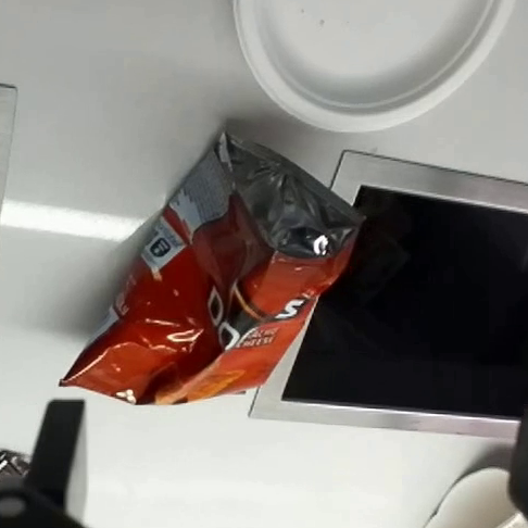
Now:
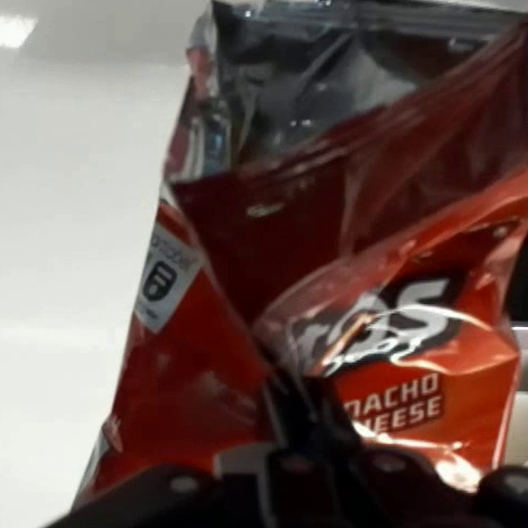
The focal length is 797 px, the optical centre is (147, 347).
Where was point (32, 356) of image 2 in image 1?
[145, 432]
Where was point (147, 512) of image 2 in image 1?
on the gripper
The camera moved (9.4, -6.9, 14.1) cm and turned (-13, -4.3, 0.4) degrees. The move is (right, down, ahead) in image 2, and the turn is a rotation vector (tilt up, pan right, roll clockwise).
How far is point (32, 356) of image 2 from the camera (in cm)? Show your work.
Match in image 1: (145, 432)
Lens distortion: small
Corrected for the turn = (145, 432) rotated by (13, 4.3, -0.4) degrees = (205, 250)
Shift in x = 205 - 32 = 173 px
Pixels from centre = 205 - 147 = 58 px
Depth = (focal length * move right - pixels from centre * move ahead) / shift = (797 * 9.4 - 58 * 14.1) / 173 = (7491.8 - 817.8) / 173 = 6674 / 173 = 38.6 cm
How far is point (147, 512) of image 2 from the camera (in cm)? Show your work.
Match in image 1: it moves with the camera, so can't triangulate
Depth ~ 11.2 cm
